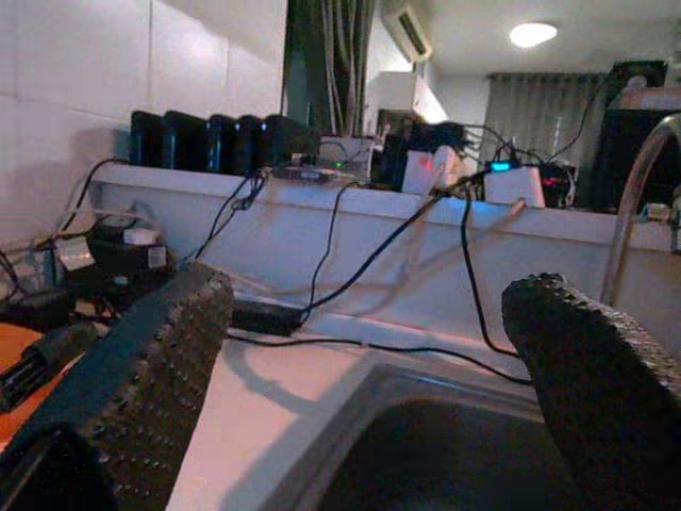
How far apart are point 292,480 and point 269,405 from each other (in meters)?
0.122

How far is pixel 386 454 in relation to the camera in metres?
0.487

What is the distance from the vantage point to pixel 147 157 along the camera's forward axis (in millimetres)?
831

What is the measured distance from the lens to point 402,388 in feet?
1.748

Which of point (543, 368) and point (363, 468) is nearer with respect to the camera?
point (543, 368)

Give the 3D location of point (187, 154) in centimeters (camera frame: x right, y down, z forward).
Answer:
(-28.8, -18.0, 80.8)

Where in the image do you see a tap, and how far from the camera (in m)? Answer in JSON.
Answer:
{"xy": [634, 203], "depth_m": 0.454}

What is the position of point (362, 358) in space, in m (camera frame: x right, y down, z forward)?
(0.032, 0.153, 0.601)

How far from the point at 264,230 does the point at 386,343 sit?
263 millimetres

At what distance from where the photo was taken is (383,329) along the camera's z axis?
0.636 m

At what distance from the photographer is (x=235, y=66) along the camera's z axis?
45.29 inches

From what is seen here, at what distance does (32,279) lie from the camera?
0.724 m

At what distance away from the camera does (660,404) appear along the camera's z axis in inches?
2.40

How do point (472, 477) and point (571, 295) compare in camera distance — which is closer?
point (571, 295)

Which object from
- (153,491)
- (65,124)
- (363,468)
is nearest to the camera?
(153,491)

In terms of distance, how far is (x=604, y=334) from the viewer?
0.072 m

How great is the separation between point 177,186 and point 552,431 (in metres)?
0.749

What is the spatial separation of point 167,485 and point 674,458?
7.4 centimetres

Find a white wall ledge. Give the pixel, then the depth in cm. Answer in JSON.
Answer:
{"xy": [352, 208], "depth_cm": 62.7}
